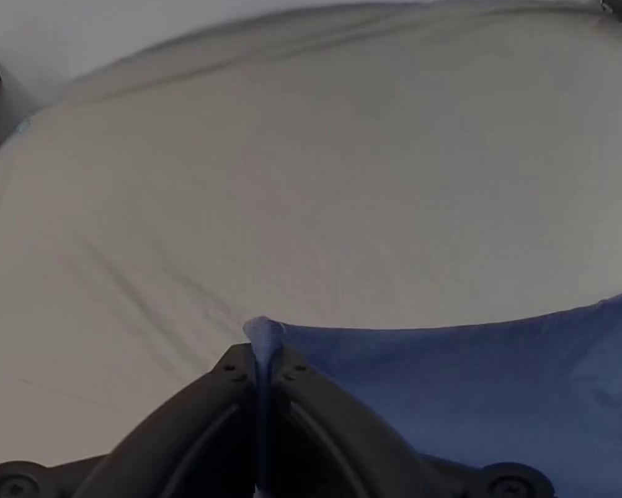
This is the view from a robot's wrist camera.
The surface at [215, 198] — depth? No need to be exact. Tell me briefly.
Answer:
About 361 millimeters.
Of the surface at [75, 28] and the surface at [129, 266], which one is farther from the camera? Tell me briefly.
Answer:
Looks like the surface at [75, 28].
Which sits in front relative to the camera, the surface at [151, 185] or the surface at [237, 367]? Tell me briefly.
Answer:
Looks like the surface at [237, 367].
